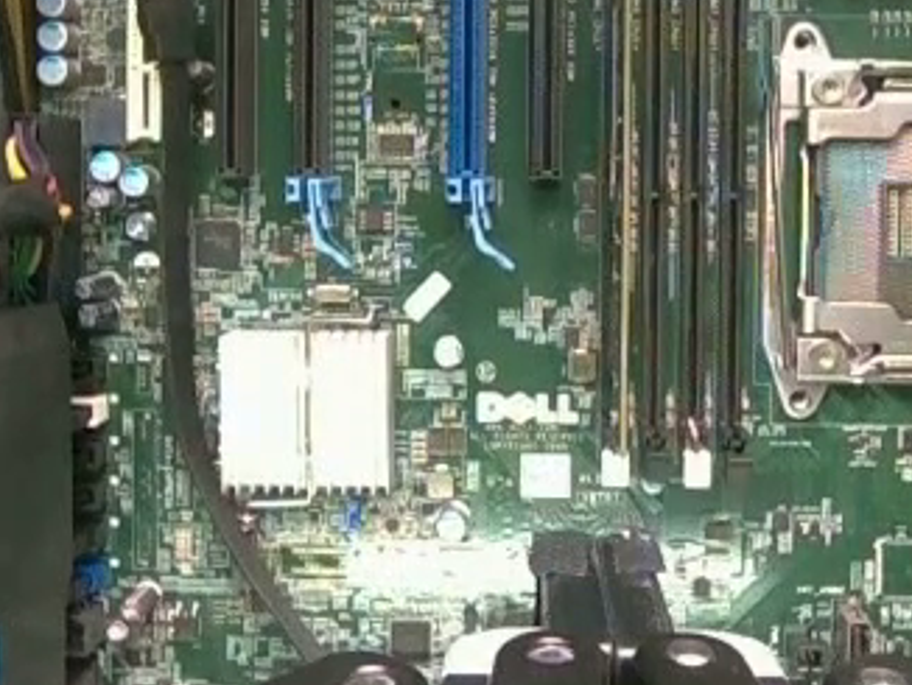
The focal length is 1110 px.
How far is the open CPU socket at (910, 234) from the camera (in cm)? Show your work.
True size ~ 8.3 cm
Opposite edges: (910, 62), (910, 384)
Apparent size = 384 - 62 = 322 px
Depth = focal length * true size / apparent size = 1110 * 8.3 / 322 = 28.6 cm
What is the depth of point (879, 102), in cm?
28.3
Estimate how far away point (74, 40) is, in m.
0.290
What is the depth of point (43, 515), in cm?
25.6
